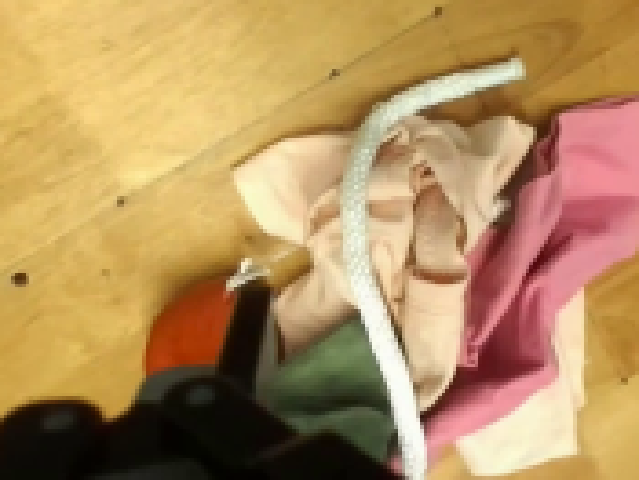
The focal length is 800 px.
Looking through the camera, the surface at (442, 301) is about 16.3 inches away.
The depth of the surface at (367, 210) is 17.0 inches.
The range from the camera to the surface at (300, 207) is 18.2 inches.
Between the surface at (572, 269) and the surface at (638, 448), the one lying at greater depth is the surface at (638, 448).
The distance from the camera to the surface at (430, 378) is 17.1 inches.
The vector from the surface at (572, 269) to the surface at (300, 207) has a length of 6.5 inches.
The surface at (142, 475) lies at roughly 4.4 inches from the camera.
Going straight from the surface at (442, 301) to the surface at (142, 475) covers 12.3 inches.
